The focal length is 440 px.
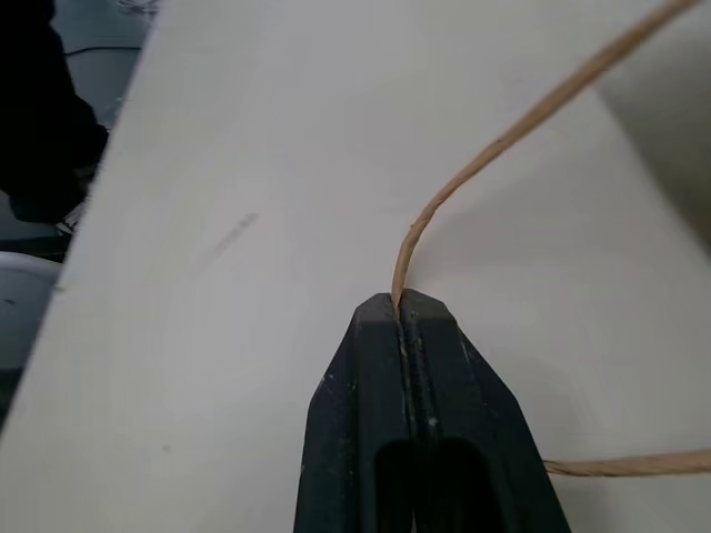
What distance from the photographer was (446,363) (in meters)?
0.067

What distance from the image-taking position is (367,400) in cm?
6.3

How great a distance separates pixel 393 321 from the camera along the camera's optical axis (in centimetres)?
7.8

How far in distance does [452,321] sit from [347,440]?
0.093ft

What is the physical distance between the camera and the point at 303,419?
0.318 ft

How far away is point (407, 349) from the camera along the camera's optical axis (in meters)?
0.073

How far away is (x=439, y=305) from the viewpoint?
3.33 inches

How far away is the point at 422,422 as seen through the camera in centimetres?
6.1

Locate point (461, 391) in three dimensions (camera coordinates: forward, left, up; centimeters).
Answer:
(6.4, -1.6, -1.8)

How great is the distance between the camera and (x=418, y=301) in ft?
0.280

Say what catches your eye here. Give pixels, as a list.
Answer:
- pale cord (489, 156)

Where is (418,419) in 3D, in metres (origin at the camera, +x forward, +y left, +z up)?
(0.062, -0.010, -0.022)
